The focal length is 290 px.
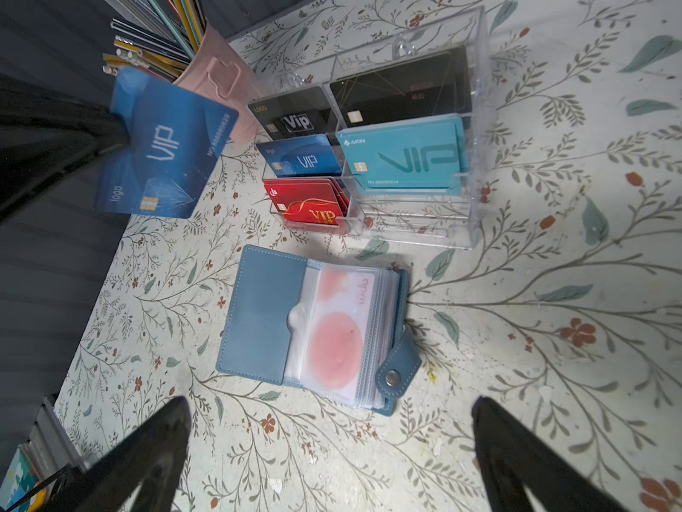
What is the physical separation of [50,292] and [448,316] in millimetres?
694

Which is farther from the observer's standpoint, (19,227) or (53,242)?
(53,242)

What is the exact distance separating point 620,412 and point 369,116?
225 millimetres

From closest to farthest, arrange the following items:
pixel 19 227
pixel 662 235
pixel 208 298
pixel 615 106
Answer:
pixel 662 235 → pixel 615 106 → pixel 208 298 → pixel 19 227

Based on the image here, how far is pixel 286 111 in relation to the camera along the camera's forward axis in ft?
0.804

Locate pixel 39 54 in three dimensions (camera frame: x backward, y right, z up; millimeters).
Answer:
(-470, -520, 324)

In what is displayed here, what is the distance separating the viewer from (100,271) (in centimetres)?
58.0

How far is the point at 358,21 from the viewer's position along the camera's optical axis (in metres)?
0.366

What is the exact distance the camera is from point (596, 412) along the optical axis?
0.538 feet

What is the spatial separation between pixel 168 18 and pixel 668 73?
47.2 centimetres

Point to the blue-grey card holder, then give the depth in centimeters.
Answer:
[261, 315], 24.7 centimeters

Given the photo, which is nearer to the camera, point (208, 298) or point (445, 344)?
point (445, 344)

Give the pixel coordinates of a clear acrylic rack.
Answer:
[475,132]

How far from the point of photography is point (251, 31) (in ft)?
1.691

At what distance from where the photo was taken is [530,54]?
0.780 feet

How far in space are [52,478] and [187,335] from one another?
0.271 metres

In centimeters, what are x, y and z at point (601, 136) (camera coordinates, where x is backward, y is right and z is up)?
(-19.8, 17.6, 7.6)

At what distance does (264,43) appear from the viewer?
0.475 m

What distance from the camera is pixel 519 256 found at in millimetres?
204
